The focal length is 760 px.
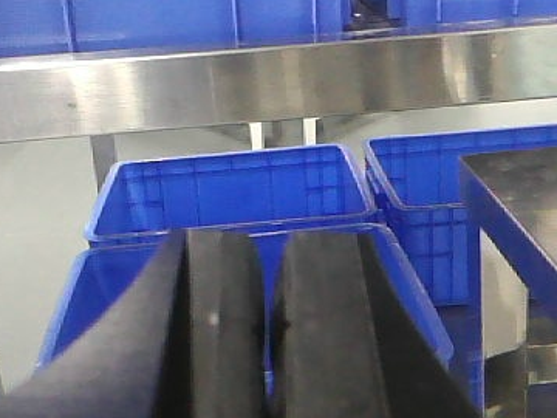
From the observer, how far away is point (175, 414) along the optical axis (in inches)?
3.13

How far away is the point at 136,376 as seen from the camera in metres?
0.078

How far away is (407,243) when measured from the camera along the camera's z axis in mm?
1142

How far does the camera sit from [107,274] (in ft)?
3.467

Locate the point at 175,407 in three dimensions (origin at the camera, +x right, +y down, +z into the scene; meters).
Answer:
(-0.010, 0.020, 0.080)

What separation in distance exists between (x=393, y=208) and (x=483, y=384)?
52.6cm

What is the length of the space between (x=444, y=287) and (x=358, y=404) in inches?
44.50

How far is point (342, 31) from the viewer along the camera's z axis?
62.2cm

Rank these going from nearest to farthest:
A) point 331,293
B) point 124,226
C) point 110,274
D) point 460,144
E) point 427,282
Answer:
point 331,293 < point 110,274 < point 427,282 < point 124,226 < point 460,144

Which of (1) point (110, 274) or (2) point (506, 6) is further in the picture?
(1) point (110, 274)

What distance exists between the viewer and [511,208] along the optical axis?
0.534m

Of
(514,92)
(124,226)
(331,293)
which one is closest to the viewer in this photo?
(331,293)

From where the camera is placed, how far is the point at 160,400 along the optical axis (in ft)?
0.246

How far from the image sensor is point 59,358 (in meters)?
0.087

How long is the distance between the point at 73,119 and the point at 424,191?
3.158 feet

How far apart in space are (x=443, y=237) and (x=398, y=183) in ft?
0.954

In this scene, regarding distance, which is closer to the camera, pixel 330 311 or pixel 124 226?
pixel 330 311

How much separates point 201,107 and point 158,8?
0.093 meters

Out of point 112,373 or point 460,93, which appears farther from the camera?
point 460,93

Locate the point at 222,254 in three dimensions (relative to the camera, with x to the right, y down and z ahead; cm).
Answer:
(-0.8, 0.7, 11.1)

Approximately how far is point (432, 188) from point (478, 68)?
862mm

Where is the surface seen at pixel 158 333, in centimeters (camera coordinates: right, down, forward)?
(-1.3, 1.4, 8.7)

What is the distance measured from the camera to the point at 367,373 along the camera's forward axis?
8.4 cm
